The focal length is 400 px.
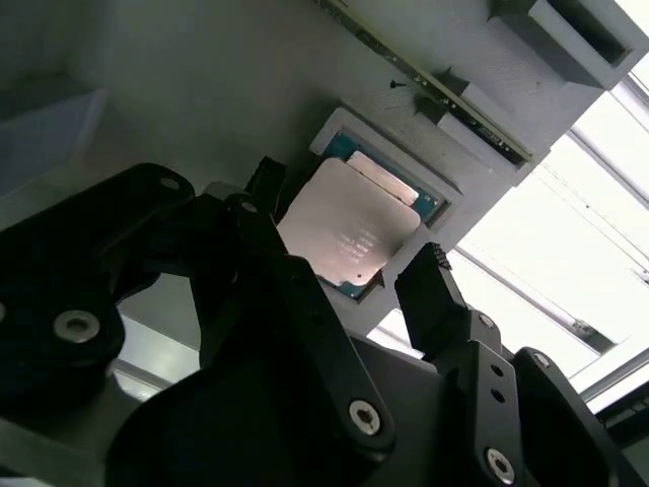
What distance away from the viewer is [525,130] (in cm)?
14.2

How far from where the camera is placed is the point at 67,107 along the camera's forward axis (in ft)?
0.401

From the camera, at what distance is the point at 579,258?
0.178 meters

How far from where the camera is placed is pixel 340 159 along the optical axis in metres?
0.135

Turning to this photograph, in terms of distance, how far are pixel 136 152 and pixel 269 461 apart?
125 mm

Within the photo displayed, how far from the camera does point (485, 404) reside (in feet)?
0.264

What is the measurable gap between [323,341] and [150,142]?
0.110 m

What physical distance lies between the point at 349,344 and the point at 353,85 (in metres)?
0.093

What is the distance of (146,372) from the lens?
213mm

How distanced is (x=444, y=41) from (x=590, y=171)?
0.082 m

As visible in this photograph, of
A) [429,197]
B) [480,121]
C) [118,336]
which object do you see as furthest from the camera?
[429,197]

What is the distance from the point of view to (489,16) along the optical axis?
0.413 ft

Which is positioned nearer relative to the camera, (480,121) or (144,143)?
(480,121)

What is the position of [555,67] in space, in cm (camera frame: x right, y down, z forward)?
(7.6, -5.7, 13.1)

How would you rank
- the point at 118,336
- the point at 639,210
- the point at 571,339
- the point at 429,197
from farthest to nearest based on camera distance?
the point at 571,339
the point at 639,210
the point at 429,197
the point at 118,336

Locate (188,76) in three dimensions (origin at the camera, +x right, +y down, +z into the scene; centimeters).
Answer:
(-4.6, -5.5, 13.5)

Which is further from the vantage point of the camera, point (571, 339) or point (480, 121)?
point (571, 339)

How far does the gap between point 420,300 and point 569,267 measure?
8.8cm

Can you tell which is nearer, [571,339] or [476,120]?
[476,120]

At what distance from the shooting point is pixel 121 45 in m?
0.130

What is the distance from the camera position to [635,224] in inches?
6.71

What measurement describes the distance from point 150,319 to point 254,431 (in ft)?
0.465

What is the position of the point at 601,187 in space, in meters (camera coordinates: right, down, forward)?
(0.114, -0.022, 0.162)
